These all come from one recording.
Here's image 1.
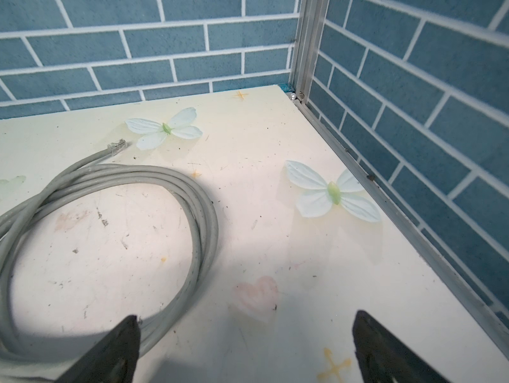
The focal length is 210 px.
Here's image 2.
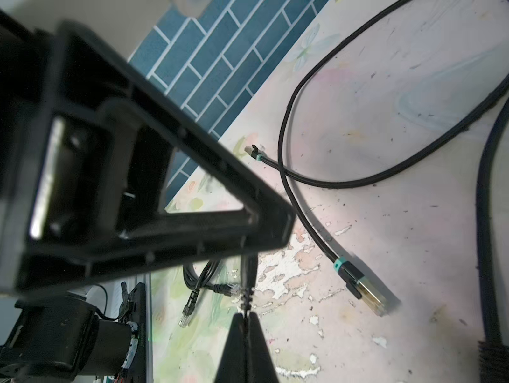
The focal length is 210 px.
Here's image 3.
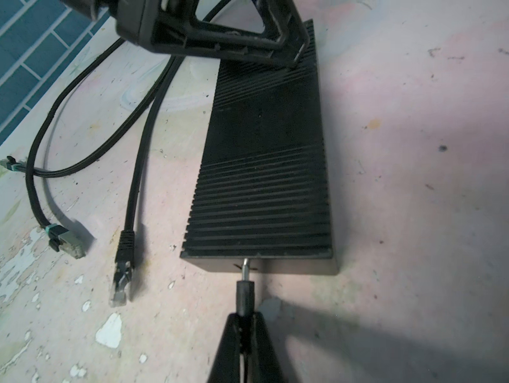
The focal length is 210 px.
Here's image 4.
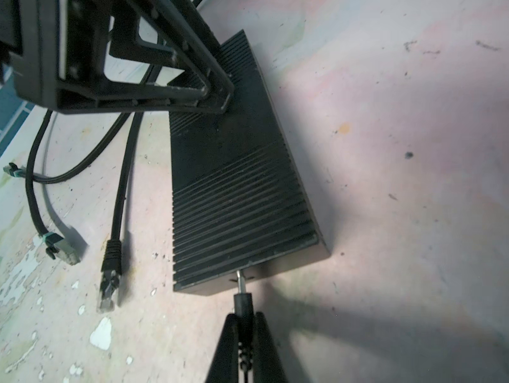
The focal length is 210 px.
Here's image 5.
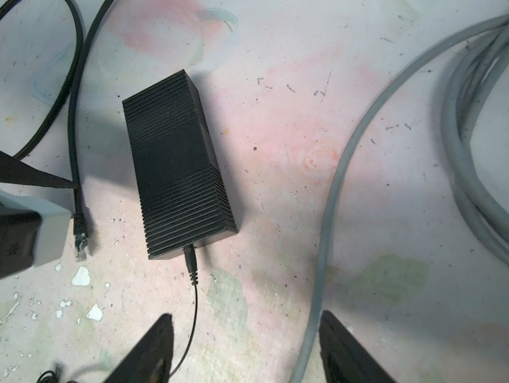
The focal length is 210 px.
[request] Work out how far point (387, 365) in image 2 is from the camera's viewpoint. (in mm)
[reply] 140
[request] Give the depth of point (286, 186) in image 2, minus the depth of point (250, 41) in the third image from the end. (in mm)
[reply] 144
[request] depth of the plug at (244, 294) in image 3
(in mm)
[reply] 90
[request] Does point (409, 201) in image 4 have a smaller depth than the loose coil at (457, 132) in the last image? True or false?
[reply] True
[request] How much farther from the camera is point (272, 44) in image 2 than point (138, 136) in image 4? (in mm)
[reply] 303
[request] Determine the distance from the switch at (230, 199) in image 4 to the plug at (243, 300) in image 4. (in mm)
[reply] 42
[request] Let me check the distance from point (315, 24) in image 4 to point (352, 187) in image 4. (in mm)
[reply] 121
